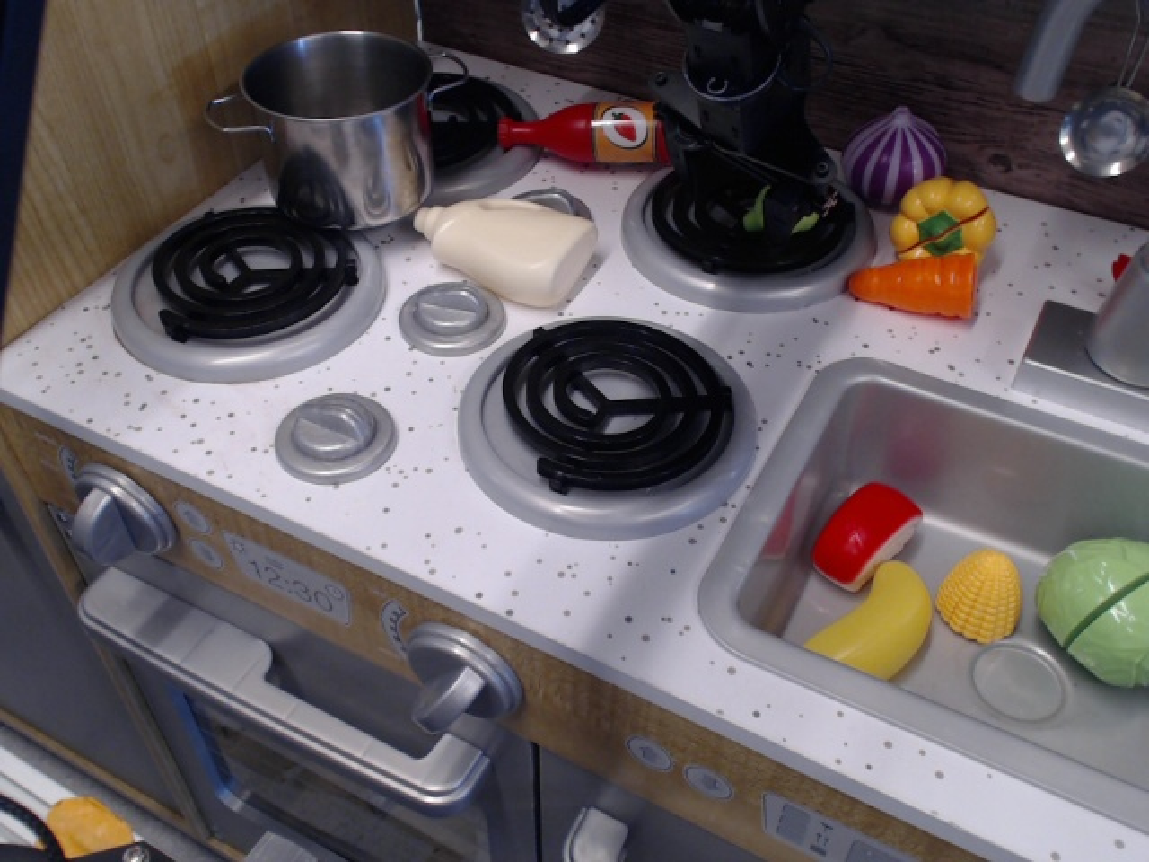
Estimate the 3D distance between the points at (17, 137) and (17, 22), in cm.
1.6
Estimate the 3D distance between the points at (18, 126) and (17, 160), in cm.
0.5
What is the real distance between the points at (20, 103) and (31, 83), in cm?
0.3
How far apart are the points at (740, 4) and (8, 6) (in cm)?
29.8
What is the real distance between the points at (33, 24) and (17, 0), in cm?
0.4
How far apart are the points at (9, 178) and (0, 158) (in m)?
0.003
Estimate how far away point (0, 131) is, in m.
0.160
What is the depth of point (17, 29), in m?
0.157
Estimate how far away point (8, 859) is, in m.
0.263
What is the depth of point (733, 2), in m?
0.392
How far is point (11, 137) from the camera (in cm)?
16.2
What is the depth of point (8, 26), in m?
0.155
